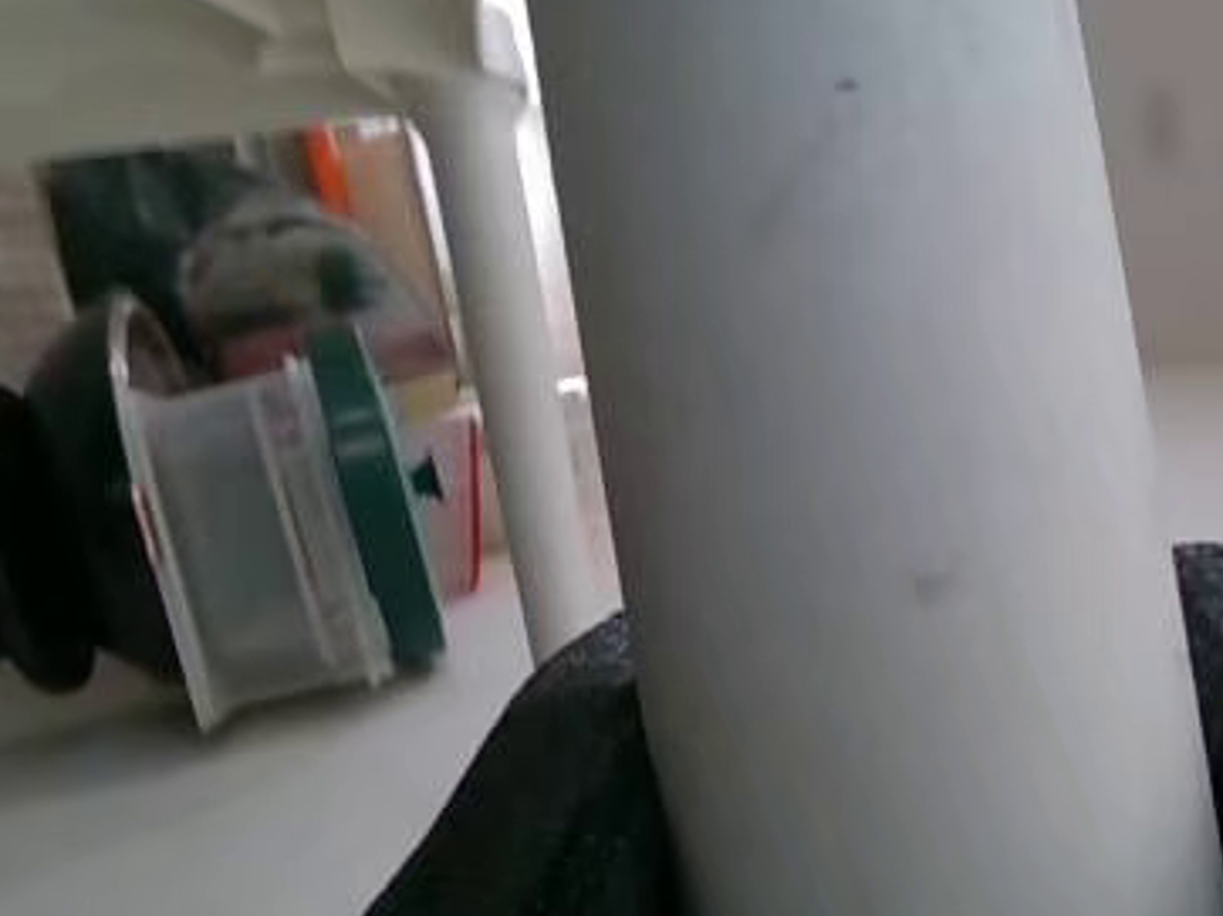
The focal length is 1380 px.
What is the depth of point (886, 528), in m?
0.064
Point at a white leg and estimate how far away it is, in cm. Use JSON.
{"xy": [832, 187], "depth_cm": 6.3}
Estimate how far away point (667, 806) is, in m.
0.072
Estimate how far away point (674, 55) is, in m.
0.064
